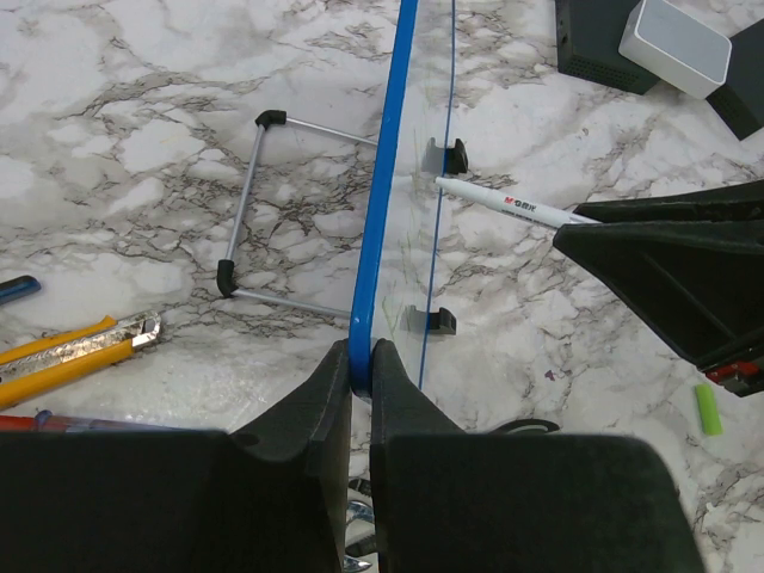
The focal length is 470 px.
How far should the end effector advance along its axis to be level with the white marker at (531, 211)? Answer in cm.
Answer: 8.8
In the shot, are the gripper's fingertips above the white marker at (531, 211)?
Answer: no
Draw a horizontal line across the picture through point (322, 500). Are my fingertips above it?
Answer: yes
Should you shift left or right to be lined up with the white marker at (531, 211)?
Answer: right
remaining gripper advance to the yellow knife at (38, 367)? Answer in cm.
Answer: 6.4
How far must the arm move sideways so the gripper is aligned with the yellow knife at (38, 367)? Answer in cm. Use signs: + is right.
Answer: -20.3
